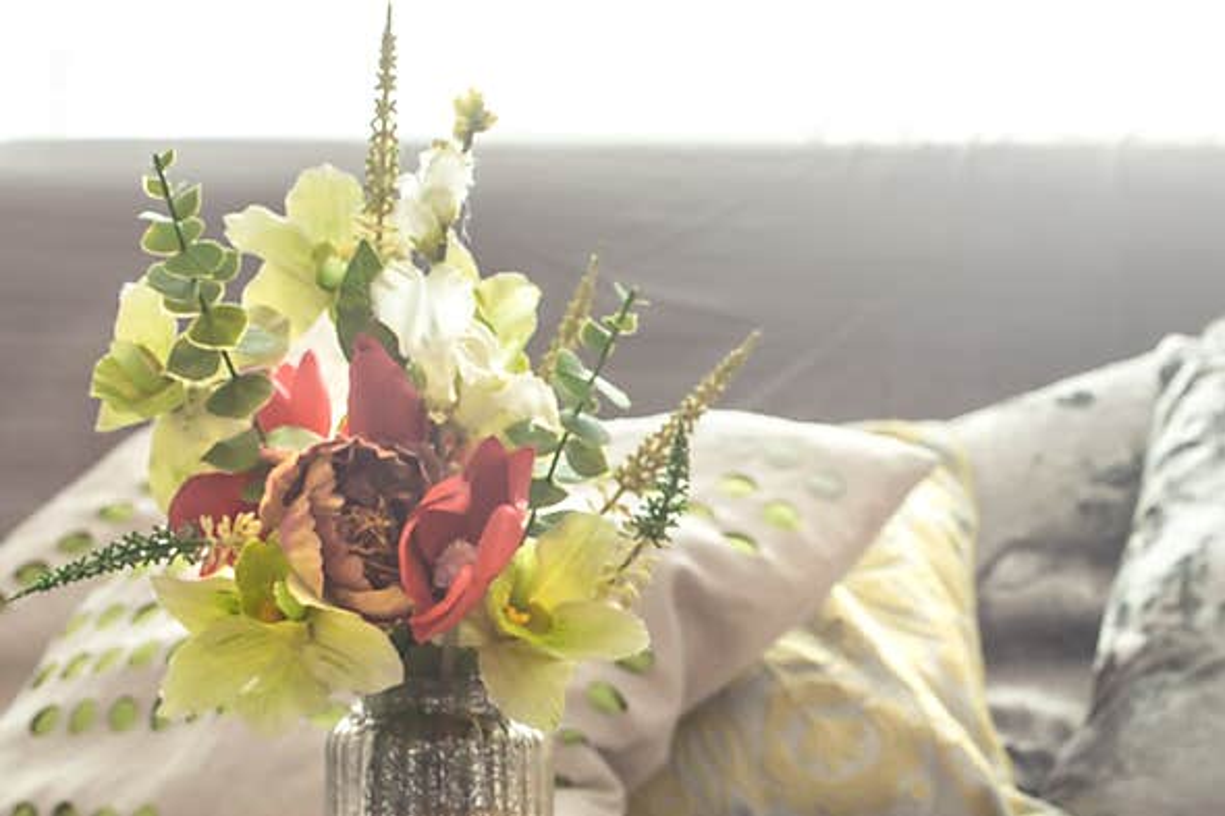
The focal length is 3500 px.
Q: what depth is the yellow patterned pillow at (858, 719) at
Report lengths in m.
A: 2.18 meters.
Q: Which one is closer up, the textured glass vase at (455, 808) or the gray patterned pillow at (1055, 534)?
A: The textured glass vase.
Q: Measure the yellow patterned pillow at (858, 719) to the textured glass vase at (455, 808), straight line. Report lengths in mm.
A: 709 millimeters.
